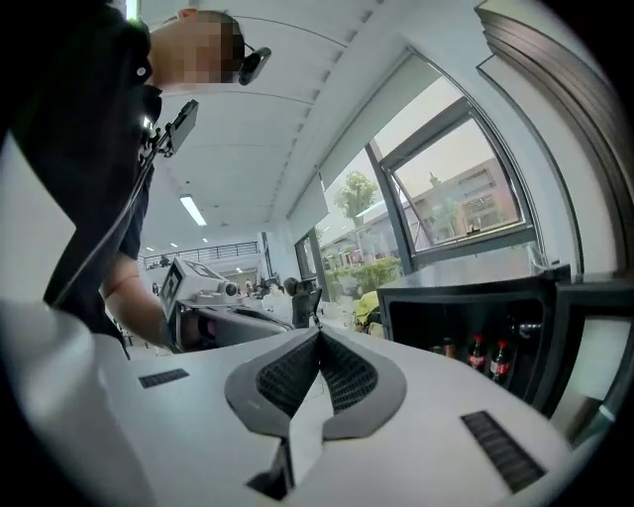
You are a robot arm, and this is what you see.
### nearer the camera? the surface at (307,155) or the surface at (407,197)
The surface at (407,197).

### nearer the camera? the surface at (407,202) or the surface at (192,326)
The surface at (192,326).

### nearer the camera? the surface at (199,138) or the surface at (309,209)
The surface at (199,138).

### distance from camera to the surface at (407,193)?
110.5 centimetres.

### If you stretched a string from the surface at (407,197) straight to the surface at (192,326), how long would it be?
142.9 centimetres.

